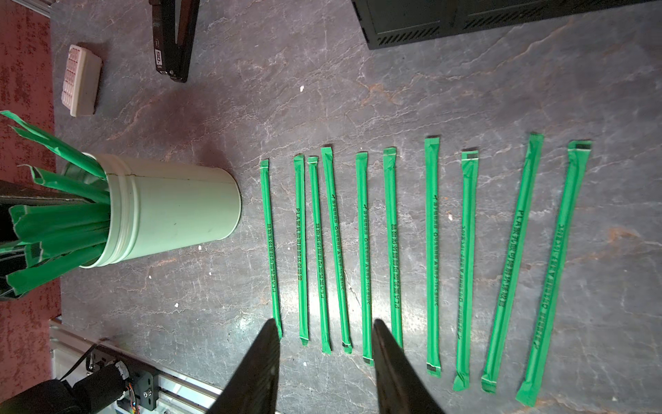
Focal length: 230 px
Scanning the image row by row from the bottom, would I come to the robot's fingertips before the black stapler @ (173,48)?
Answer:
Yes
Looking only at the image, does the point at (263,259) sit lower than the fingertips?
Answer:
No
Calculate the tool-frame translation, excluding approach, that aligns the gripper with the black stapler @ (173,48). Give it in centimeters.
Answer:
Left: 24 cm / up: 13 cm
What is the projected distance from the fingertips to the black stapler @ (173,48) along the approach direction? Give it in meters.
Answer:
Approx. 0.35 m
